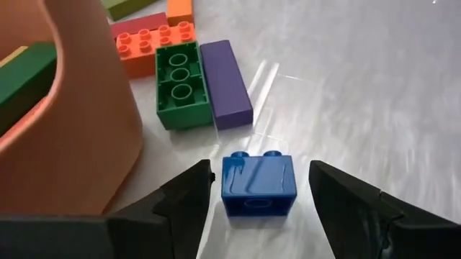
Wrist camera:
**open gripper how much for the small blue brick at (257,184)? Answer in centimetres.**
3.3 cm

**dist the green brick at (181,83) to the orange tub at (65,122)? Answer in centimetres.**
8.4 cm

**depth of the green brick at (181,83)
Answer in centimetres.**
15.4 cm

